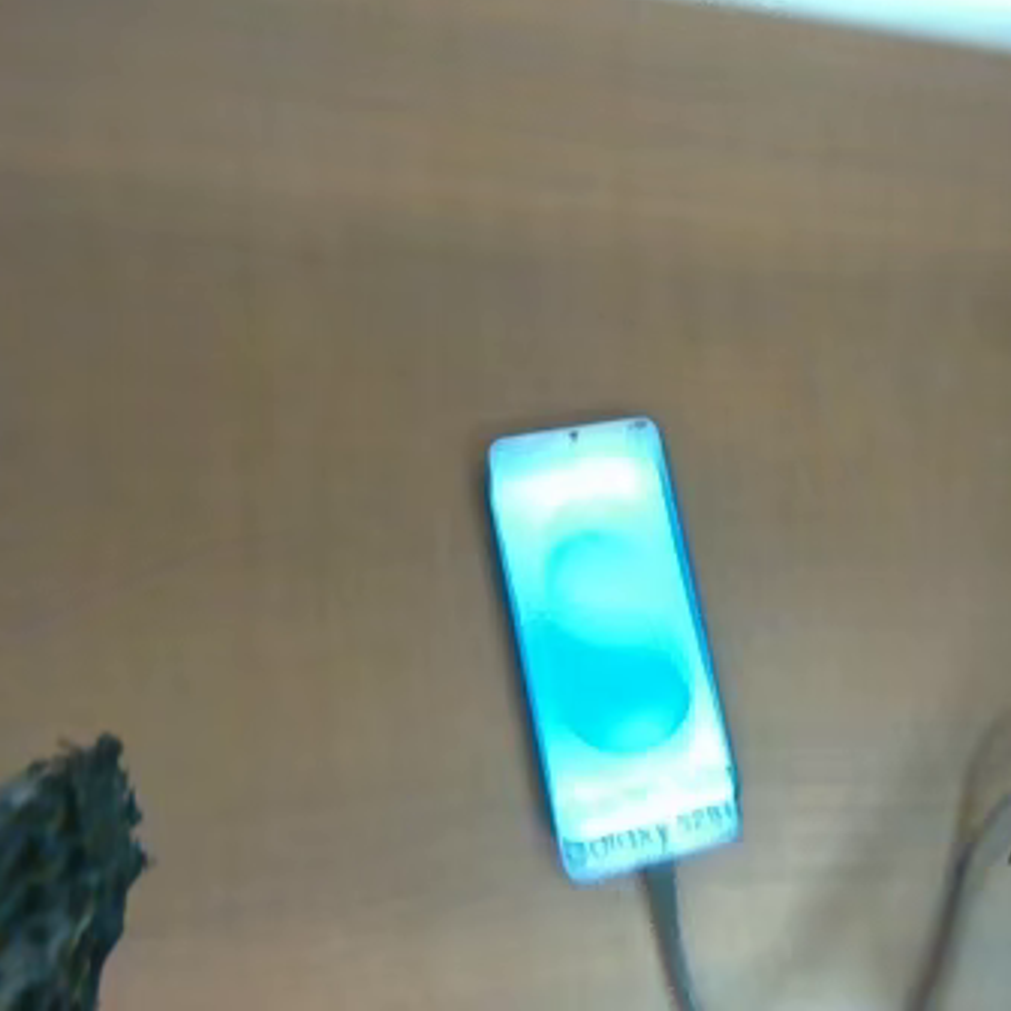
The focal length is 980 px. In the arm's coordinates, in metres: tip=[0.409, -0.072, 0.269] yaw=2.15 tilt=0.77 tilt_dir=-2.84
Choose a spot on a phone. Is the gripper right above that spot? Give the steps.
Phone: pixel (609, 624)
Spot straight below the gripper: (394, 768)
Gap right in the image ≈ 0.077 m
Gap up in the image ≈ 0.054 m
Image right, in the arm's axes = (cos(yaw), sin(yaw)) = (cos(2.15), sin(2.15)) = (-0.547, 0.837)
Image up, in the arm's axes = (-sin(yaw), cos(yaw)) = (-0.837, -0.547)
Move = gap right × image right + gap up × image up = 0.077 × (-0.547, 0.837) + 0.054 × (-0.837, -0.547) = (-0.087, 0.035) m
New position = tip + move = (0.409, -0.072) + (-0.087, 0.035) = (0.322, -0.037) m
Length of the move = √((-0.087)² + 0.035²) = 0.094 m
Lined up (within 0.02 m)? 0.094 ≥ 0.02, so no
